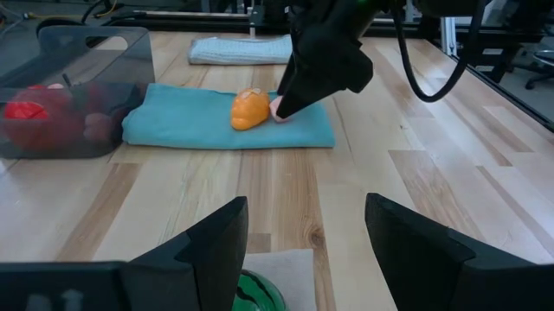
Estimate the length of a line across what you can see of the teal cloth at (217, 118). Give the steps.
Real size ~ 23.1 cm
Edge pixels: (130, 112), (332, 128)
Size in pixels = sqrt((332 - 130)**2 + (128 - 112)**2) = 203 px
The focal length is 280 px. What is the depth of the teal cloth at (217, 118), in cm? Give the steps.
Distance from the camera = focal length * real size / size in pixels = 280 * 23.1 / 203 = 31.9 cm
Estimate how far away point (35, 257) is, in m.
0.21
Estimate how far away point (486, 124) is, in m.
0.38
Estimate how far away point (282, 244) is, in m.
0.22
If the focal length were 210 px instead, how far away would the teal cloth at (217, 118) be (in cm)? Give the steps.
Distance from the camera = focal length * real size / size in pixels = 210 * 23.1 / 203 = 23.9 cm
